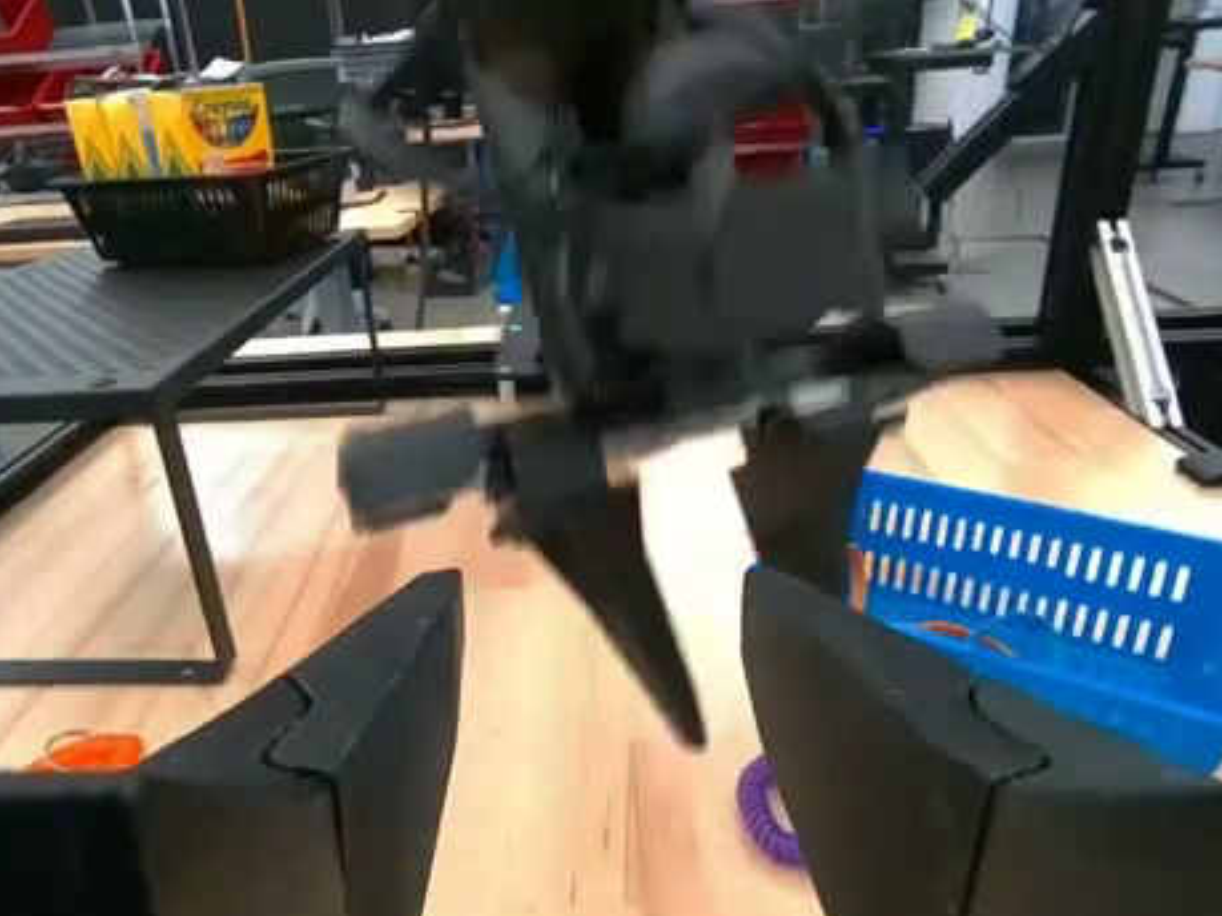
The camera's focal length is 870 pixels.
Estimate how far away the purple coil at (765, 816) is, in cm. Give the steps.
Physical size ~ 3.6 cm
Endpoints: (747, 768), (783, 865)
Size in the image = sqrt((783 - 747)**2 + (865 - 768)**2) = 103 px
Depth = focal length * physical size / size in the image = 870 * 3.6 / 103 = 30.4 cm
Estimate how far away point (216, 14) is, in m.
3.983
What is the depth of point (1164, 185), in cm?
487.4
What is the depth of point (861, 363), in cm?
23.7
